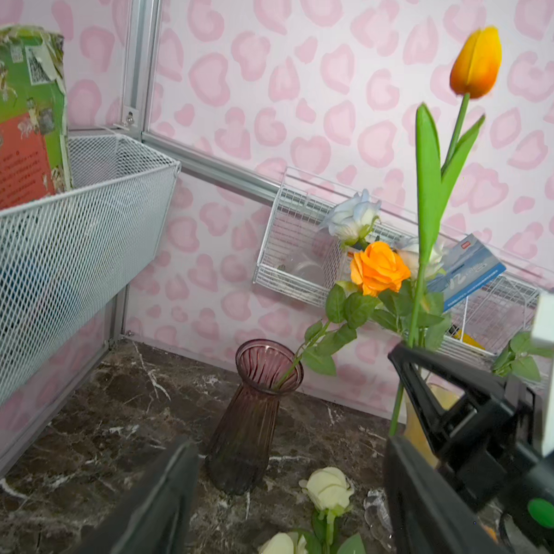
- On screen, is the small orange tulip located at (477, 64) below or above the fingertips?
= above
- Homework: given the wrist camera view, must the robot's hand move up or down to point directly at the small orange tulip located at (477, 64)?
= up
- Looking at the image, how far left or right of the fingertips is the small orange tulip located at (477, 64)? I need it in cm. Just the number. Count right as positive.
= +14.0
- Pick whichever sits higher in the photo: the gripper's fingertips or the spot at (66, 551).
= the gripper's fingertips
